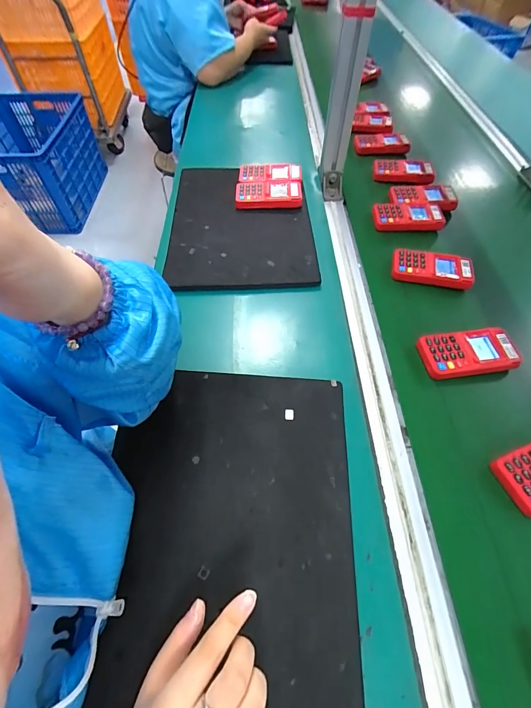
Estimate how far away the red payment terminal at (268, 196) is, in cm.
64.6
